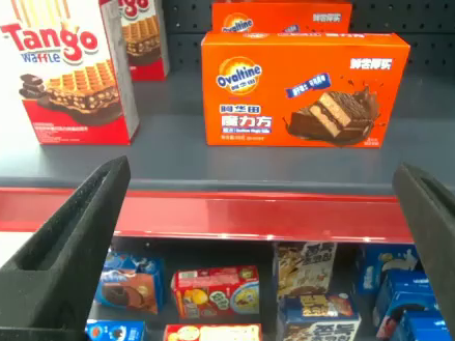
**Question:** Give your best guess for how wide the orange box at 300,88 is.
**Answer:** Best guess: 9.7 cm.

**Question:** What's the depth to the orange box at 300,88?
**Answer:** About 29.5 cm.

